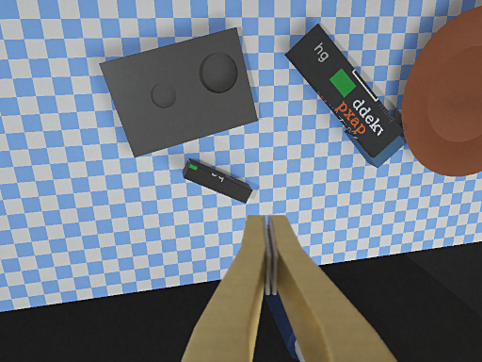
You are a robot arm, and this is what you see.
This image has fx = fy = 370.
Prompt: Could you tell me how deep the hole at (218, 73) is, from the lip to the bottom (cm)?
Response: 1.0

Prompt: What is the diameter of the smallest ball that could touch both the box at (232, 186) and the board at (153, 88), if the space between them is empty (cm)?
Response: 2.4

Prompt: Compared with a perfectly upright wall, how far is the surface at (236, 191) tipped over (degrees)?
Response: 90

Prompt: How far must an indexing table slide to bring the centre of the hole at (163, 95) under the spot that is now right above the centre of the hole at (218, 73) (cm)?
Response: 7.0

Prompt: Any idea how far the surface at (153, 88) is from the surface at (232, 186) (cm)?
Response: 15.4

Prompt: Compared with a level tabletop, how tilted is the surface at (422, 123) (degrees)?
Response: 17

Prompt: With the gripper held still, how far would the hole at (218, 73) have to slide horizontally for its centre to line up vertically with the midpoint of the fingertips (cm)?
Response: 5.1

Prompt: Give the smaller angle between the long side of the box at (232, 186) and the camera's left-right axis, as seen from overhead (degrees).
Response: 28

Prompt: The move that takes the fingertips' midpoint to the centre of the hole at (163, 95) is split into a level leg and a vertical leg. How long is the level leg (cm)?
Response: 2.7

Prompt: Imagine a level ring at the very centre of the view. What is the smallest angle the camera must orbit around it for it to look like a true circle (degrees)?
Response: 23

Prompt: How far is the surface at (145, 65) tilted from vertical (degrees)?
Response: 90

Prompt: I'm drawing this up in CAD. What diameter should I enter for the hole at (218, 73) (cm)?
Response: 4.7

